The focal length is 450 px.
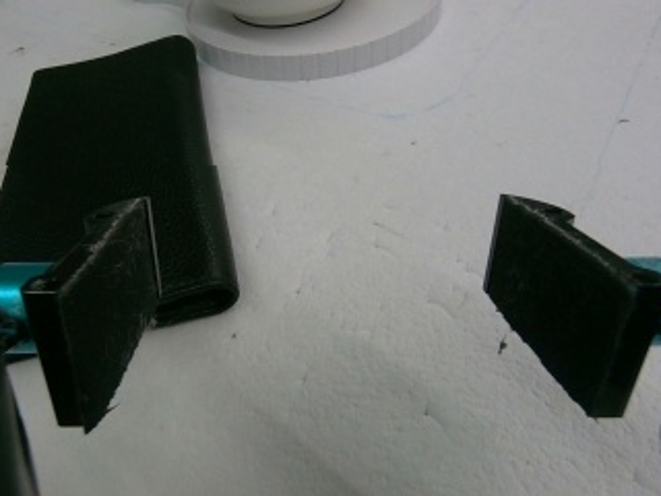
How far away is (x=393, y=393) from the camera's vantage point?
0.14 m

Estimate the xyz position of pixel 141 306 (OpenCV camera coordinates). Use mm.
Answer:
(-40, 13, 92)

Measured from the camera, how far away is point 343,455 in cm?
12.6

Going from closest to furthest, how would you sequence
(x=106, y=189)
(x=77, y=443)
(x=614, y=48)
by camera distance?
(x=77, y=443)
(x=106, y=189)
(x=614, y=48)

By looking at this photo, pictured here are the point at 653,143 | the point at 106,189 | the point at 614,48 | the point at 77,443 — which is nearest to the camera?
the point at 77,443

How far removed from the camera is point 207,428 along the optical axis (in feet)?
0.43

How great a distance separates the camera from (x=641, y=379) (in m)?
0.14

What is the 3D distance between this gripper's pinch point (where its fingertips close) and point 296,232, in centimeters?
6.9

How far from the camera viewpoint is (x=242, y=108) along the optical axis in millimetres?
238

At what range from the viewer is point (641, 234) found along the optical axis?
171mm

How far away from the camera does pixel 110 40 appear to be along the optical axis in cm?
30.3

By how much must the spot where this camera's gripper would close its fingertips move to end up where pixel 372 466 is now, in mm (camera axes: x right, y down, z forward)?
(14, 53, 12)

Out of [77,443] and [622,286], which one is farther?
[77,443]

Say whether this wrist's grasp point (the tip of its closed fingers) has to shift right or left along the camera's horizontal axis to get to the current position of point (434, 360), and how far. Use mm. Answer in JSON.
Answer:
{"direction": "right", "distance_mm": 34}

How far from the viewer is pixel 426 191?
0.19 meters

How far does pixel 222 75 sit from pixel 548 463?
0.24 m

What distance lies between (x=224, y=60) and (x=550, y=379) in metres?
0.23

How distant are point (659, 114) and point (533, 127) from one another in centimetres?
5.4

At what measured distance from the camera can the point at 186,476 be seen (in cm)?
12.4

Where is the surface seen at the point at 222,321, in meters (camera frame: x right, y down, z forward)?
(-0.038, 0.026, 0.156)

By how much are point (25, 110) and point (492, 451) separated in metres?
0.26

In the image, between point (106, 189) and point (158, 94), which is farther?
point (158, 94)

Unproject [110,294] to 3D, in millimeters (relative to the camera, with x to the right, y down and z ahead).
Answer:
(-40, 9, 79)

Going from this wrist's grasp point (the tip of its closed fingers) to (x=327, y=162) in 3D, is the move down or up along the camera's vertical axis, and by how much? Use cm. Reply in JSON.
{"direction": "up", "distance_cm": 4.6}

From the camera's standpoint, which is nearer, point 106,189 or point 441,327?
point 441,327

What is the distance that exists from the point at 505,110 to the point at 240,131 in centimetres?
12.8

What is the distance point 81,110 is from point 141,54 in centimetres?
5.5
